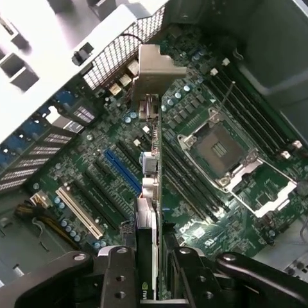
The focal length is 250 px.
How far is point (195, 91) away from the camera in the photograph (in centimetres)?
35.0

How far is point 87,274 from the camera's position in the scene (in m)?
0.094

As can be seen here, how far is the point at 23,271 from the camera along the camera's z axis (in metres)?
0.226

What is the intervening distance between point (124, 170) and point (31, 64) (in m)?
0.203

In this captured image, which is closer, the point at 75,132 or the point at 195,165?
the point at 75,132

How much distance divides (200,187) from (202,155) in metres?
0.044

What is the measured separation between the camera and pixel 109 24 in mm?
195

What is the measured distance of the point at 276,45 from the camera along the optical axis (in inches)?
10.61

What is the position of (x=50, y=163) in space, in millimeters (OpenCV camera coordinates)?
(-142, 13, 338)

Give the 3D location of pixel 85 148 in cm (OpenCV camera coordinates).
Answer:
(-9.4, -0.7, 34.1)

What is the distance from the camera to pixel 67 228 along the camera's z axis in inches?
13.09

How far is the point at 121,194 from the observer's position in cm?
34.4

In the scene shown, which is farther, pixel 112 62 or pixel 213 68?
pixel 213 68

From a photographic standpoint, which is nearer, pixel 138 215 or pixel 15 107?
pixel 138 215

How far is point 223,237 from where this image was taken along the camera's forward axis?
353 mm

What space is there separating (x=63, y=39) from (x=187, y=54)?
0.582ft

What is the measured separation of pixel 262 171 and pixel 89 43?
0.279 meters
